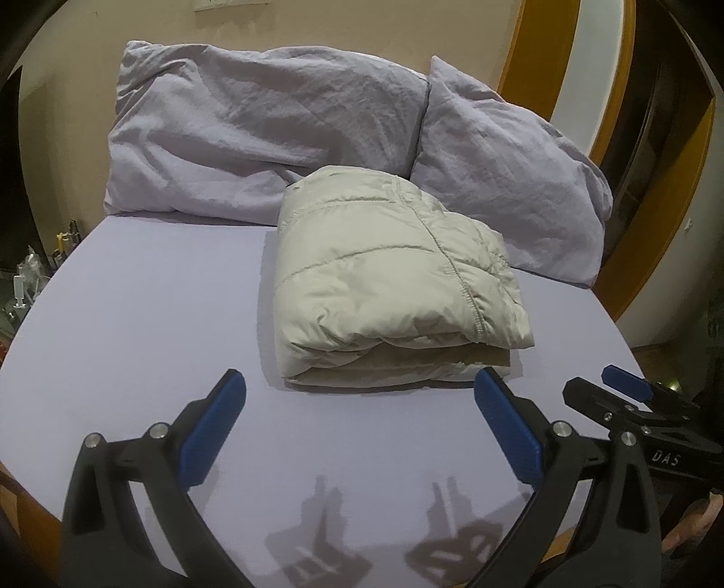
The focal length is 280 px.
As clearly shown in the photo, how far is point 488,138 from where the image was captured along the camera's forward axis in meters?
0.407

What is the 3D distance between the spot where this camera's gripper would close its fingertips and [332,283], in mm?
120

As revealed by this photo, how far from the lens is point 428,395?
27.8 centimetres

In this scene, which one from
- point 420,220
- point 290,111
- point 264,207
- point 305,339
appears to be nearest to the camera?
point 305,339

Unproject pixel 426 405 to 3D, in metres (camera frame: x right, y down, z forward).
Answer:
(0.069, 0.114, 0.269)

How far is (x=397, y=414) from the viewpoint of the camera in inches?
10.09

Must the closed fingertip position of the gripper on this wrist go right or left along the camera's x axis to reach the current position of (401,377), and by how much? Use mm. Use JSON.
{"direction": "right", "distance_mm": 41}

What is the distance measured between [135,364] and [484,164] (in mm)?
597

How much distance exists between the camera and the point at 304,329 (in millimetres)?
222

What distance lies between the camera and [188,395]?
0.219 metres

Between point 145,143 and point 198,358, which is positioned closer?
point 198,358

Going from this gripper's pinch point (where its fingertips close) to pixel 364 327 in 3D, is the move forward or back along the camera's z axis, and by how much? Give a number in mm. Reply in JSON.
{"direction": "forward", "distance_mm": 82}

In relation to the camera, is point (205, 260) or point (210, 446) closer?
point (210, 446)

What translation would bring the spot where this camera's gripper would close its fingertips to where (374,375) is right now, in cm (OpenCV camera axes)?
(1.4, 4.2, 12.9)

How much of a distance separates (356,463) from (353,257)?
7.32 inches

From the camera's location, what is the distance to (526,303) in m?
0.446

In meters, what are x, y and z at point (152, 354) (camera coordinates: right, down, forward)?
(-0.228, 0.065, 0.238)

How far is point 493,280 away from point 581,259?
478 mm

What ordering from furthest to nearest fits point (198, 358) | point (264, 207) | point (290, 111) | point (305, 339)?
point (264, 207), point (290, 111), point (198, 358), point (305, 339)

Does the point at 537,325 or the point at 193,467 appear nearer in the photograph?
the point at 193,467

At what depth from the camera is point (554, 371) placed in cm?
33.1

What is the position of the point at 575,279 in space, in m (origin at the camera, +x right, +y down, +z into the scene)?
(0.542, -0.041, 0.547)

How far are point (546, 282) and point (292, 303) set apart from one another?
0.562m

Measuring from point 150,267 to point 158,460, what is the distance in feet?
1.267

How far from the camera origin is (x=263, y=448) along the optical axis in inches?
8.04

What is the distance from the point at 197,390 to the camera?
227 millimetres

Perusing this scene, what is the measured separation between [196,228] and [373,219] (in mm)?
331
